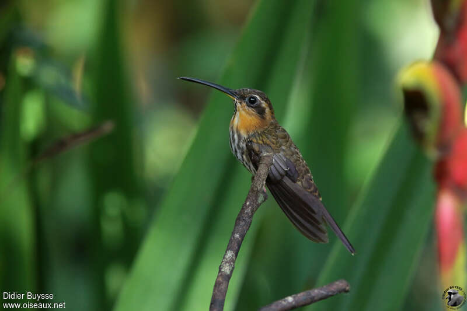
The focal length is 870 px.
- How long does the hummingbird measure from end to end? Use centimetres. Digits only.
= 14.4
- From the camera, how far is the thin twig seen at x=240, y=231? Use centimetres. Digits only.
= 43.0
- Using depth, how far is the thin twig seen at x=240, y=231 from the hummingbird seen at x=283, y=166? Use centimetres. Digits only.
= 10.2
